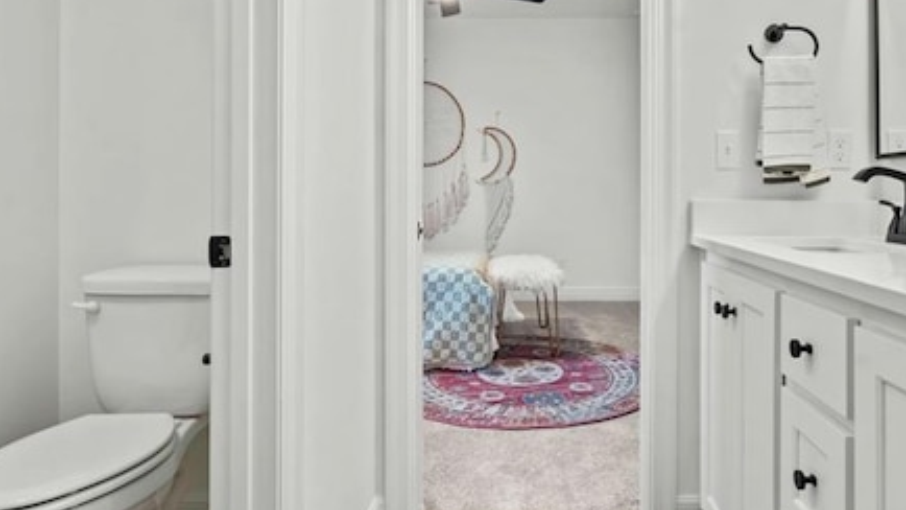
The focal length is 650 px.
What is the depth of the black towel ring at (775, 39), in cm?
199.3
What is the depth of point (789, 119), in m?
1.898
